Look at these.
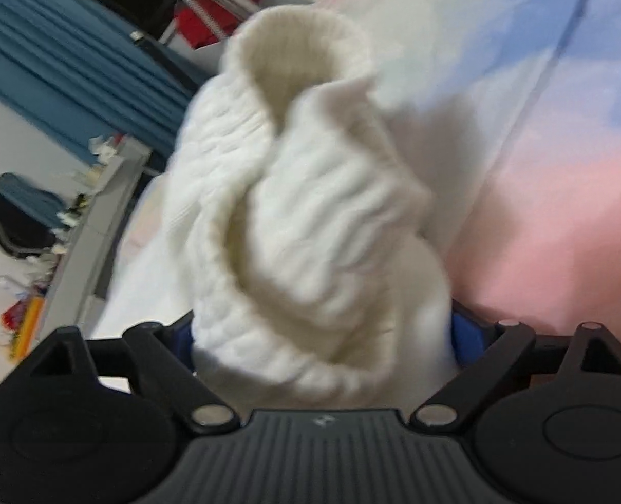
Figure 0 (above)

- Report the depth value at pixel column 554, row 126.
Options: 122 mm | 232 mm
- 122 mm
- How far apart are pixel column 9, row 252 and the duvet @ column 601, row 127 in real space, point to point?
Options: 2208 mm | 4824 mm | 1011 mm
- 2208 mm
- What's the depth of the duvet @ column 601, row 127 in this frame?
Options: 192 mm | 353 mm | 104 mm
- 104 mm
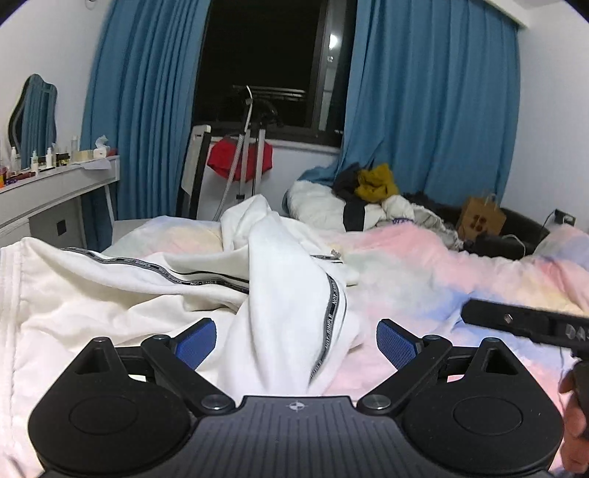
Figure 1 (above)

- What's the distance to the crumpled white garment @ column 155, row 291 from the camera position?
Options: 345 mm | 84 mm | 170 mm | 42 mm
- 345 mm
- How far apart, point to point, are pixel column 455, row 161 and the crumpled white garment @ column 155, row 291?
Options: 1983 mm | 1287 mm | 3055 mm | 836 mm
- 1983 mm
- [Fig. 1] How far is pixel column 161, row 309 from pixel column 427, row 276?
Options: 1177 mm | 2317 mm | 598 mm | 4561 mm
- 598 mm
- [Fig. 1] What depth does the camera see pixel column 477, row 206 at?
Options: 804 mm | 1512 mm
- 1512 mm
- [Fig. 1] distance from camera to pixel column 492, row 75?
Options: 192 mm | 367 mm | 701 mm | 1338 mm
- 1338 mm
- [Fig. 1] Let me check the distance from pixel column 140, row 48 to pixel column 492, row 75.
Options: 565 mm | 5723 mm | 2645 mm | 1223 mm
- 2645 mm
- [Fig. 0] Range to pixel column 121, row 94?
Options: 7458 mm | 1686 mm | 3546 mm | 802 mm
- 1686 mm
